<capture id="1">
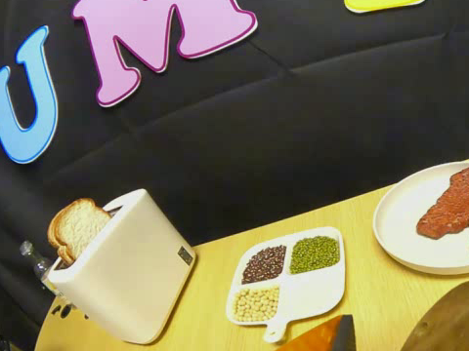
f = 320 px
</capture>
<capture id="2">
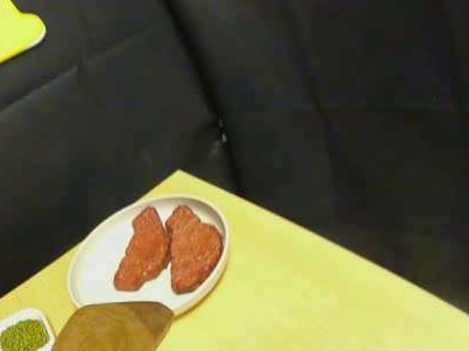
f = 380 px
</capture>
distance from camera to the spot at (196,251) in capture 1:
562 millimeters
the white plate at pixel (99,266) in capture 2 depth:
428 millimeters
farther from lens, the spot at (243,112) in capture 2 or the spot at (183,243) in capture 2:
the spot at (243,112) in capture 2
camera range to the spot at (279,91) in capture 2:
762 millimeters
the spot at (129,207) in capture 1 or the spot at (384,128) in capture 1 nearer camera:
the spot at (129,207) in capture 1
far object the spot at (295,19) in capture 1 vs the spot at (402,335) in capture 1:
the spot at (295,19) in capture 1
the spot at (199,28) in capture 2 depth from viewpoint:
721 millimeters
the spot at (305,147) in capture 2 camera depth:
827 millimeters
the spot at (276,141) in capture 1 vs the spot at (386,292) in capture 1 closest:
the spot at (386,292) in capture 1
